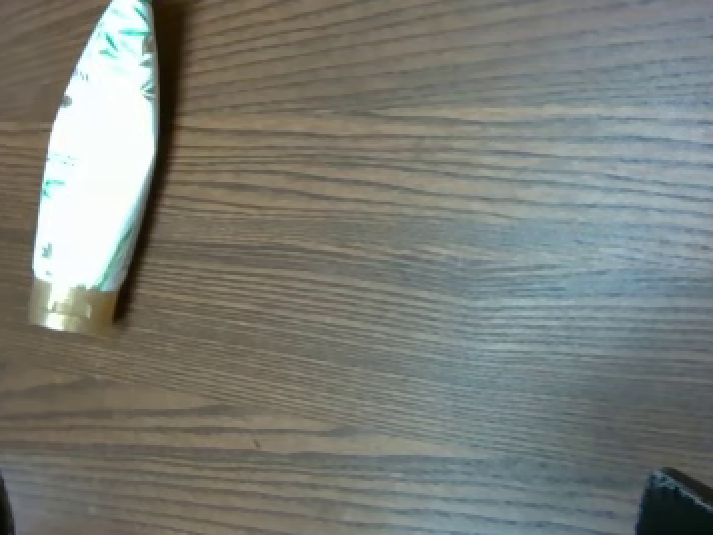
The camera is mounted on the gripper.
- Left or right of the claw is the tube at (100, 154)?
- Left
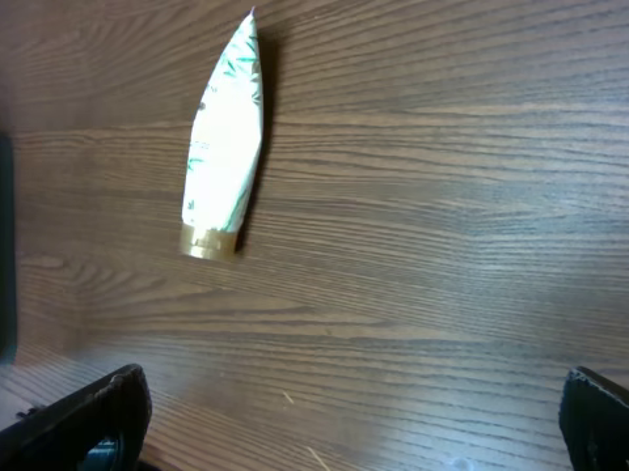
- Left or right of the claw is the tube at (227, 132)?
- Left
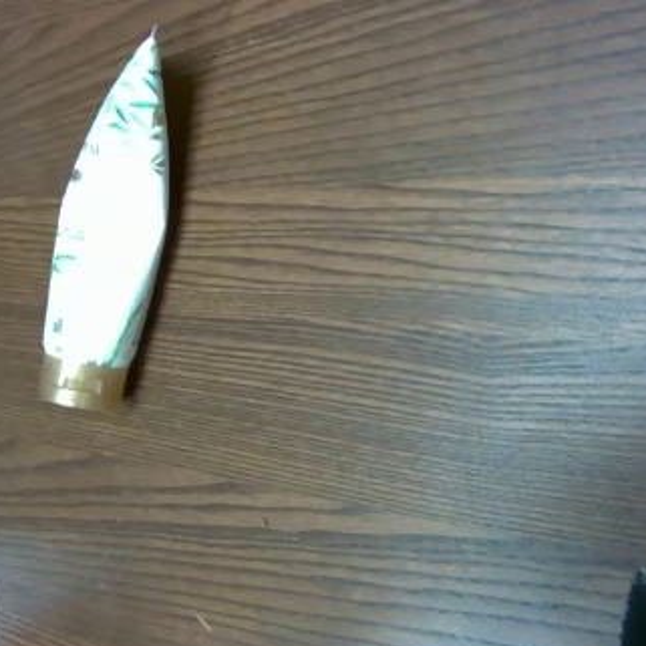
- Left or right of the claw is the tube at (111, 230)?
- Left
